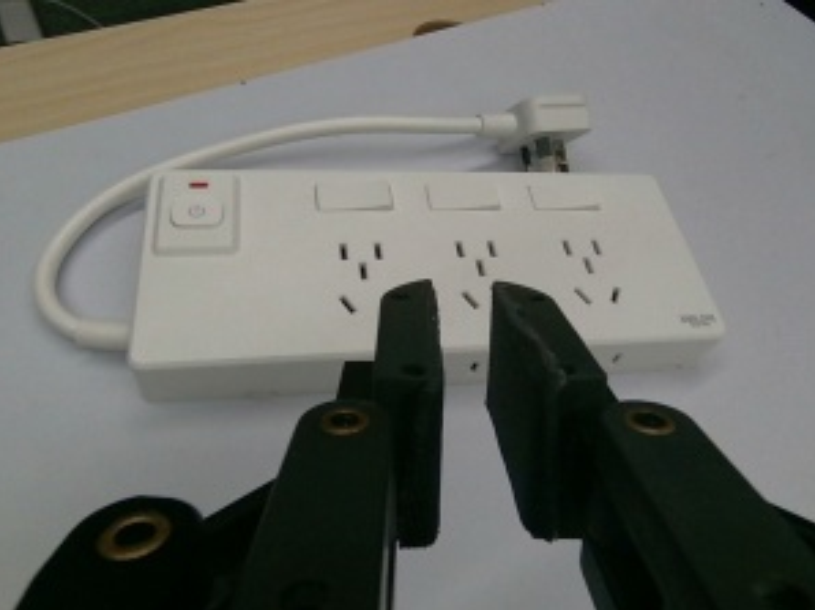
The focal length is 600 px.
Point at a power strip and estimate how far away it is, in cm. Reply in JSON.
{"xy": [277, 247], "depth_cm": 21.5}
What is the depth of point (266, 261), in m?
0.211
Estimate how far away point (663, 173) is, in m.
0.303
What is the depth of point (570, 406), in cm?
8.2
